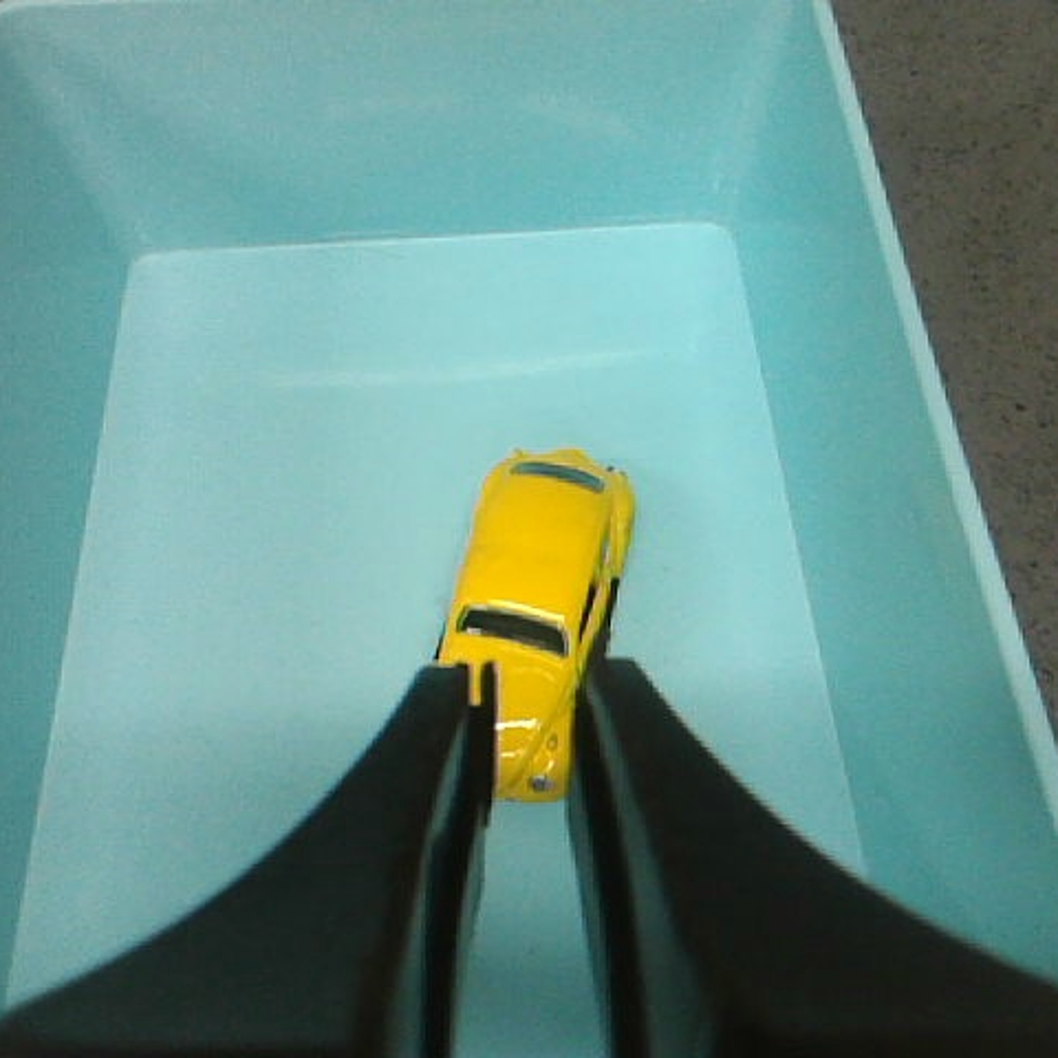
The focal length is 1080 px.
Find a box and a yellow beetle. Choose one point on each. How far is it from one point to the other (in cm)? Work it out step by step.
Box: pixel (261, 265), depth ≈ 39.0 cm
Yellow beetle: pixel (549, 541), depth ≈ 28.1 cm
Offset across the image ≈ 13.8 cm
Depth offset = 39.0 - 28.1 = 10.9 cm
Total distance = sqrt(offset across the image^2 + depth offset^2) = sqrt(13.8^2 + 10.9^2) = 17.6 cm
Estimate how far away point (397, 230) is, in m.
0.39
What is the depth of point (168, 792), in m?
0.29
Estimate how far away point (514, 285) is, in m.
0.38
